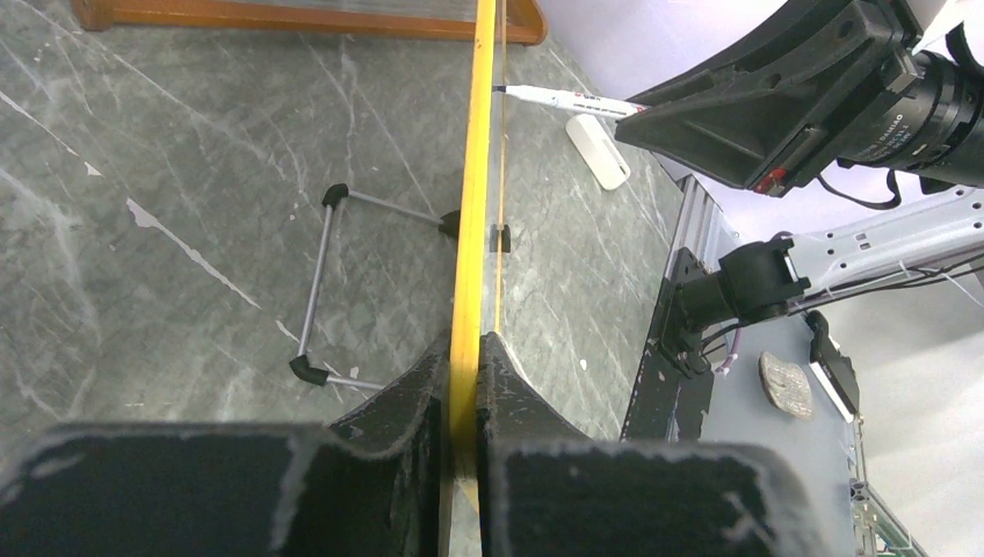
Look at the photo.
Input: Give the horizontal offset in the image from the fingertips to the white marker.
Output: 5.0 cm to the right
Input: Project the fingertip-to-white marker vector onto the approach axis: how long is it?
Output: 17.2 cm
